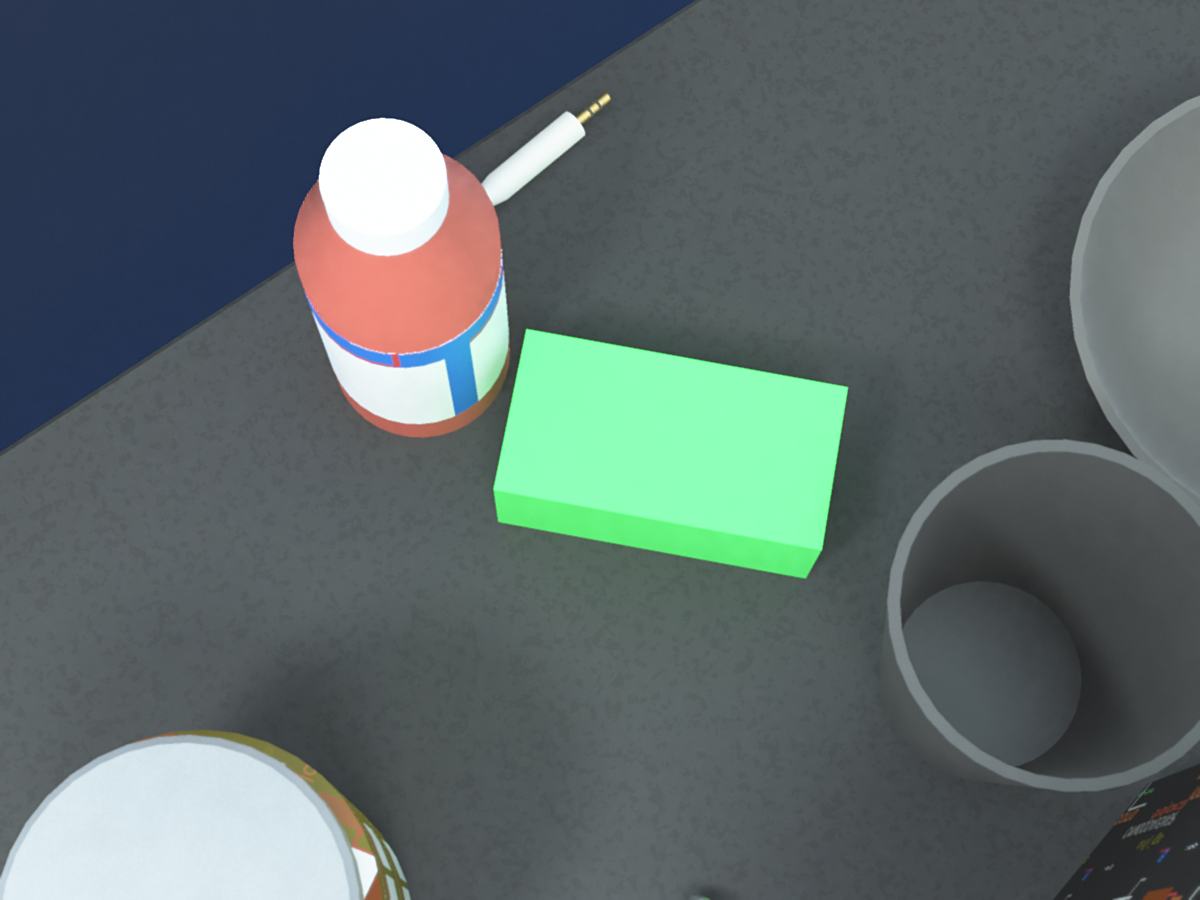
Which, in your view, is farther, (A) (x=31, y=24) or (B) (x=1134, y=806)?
(A) (x=31, y=24)

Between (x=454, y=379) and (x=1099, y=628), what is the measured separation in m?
0.193

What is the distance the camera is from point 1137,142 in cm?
59.3

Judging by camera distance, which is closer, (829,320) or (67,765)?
(67,765)

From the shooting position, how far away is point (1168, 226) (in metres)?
0.619

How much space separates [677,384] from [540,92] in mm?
533

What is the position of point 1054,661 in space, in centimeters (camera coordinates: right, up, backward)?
(13.1, -6.1, -59.2)

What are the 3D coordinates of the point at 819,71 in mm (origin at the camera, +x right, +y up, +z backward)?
(69, 119, -644)

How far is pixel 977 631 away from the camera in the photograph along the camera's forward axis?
0.594 metres

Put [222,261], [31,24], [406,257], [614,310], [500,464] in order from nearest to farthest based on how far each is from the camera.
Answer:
[406,257] < [500,464] < [614,310] < [31,24] < [222,261]

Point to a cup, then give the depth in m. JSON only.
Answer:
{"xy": [1047, 620], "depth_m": 0.595}

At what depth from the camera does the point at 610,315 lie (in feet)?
2.040

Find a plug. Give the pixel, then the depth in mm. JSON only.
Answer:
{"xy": [540, 152], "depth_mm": 626}

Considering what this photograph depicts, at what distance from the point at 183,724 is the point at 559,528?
122 mm

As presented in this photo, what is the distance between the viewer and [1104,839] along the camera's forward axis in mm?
578

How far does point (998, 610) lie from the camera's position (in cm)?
59.6

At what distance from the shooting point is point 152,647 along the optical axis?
1.946ft

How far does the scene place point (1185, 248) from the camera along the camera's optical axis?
624 mm

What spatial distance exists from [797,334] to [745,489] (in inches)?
2.87
